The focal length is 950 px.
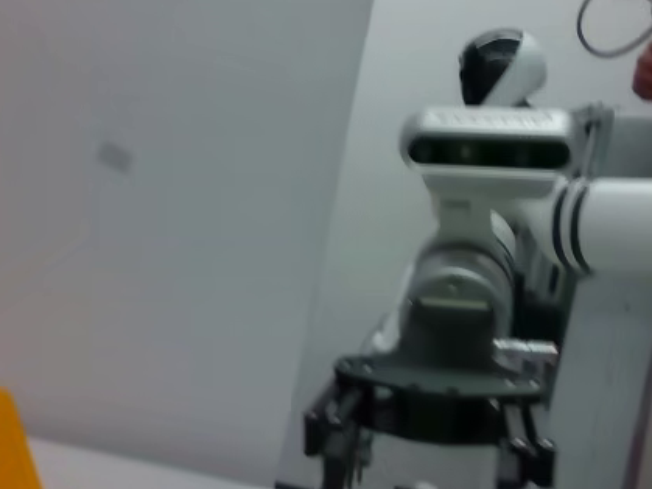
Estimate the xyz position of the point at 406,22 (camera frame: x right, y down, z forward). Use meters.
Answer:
(0.184, -0.505, 2.154)

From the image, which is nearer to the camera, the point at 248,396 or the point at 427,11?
the point at 248,396

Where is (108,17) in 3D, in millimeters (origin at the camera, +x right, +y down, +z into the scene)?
(-194, -202, 833)

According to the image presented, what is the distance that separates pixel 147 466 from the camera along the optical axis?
859 millimetres

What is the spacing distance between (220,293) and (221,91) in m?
0.182

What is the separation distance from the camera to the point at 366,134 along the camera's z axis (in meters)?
2.242

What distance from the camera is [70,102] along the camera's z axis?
837 millimetres

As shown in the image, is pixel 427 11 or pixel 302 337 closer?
pixel 302 337

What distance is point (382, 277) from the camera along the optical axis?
2.283 meters

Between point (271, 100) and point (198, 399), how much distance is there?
0.909 ft

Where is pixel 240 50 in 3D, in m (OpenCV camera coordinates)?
(-0.076, -0.173, 0.838)

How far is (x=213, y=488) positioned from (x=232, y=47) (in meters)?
0.394

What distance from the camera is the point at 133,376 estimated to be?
85.2 cm

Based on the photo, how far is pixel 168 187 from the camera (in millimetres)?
843

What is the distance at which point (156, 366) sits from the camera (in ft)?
2.796

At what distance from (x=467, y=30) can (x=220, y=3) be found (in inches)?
55.07

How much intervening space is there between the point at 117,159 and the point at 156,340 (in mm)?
166

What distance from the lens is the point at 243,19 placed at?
836mm

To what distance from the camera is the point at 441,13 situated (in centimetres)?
214.7

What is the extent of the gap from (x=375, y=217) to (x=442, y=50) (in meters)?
0.418

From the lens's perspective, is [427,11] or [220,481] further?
[427,11]
